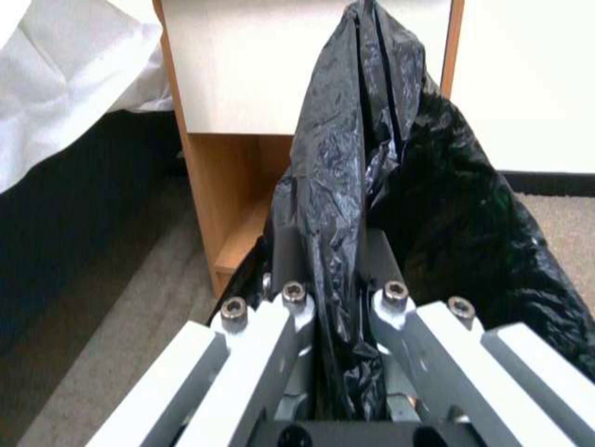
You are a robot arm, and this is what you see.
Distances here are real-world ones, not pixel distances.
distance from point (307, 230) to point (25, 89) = 29.6 cm
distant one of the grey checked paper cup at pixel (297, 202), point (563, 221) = Grey checked paper cup not visible
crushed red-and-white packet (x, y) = Not in this picture
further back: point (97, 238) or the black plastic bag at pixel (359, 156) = Point (97, 238)
